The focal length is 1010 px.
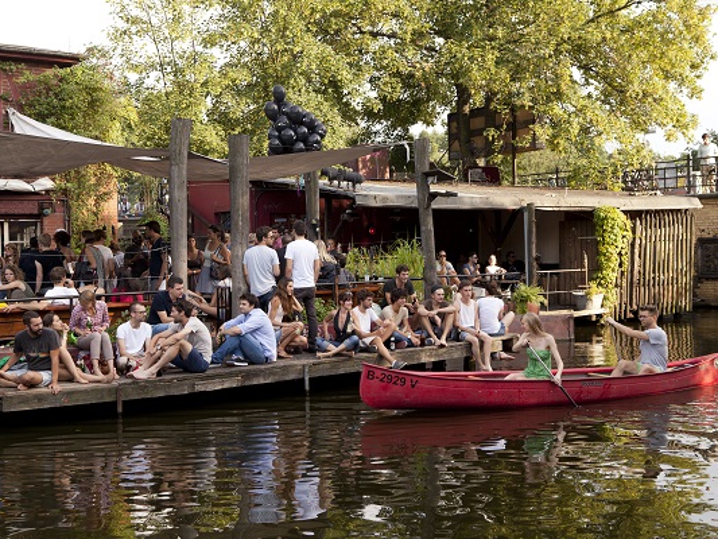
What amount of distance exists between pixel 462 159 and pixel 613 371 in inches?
712

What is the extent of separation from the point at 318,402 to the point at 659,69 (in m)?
20.1

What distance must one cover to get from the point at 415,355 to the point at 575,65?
57.7ft

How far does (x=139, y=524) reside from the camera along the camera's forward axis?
26.0 feet

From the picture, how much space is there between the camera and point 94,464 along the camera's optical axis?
10.2 m

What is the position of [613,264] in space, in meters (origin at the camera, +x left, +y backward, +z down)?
(-6.38, -25.18, -0.12)

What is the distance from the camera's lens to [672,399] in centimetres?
1371

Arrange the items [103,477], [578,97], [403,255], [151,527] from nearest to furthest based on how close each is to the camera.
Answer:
[151,527] → [103,477] → [403,255] → [578,97]

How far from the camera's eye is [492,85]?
27951mm

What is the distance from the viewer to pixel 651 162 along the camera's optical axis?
30.4 m

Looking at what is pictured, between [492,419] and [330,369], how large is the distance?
2756mm

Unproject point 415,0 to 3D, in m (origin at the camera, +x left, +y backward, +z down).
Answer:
(-1.58, -28.20, -7.52)

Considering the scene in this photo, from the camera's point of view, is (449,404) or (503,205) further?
(503,205)

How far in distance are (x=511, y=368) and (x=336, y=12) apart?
1387cm

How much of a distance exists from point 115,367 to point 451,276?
6.88 metres

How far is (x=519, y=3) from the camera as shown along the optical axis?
28.3 metres

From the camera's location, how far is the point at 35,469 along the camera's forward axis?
32.8 feet

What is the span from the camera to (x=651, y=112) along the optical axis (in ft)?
98.2

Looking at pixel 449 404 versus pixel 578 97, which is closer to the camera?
pixel 449 404

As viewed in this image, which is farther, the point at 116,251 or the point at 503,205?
the point at 503,205

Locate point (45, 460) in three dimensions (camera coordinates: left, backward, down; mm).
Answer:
(3230, -10421, 1962)

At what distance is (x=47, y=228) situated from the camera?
24.9 m

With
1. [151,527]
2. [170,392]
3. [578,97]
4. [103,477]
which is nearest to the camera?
[151,527]
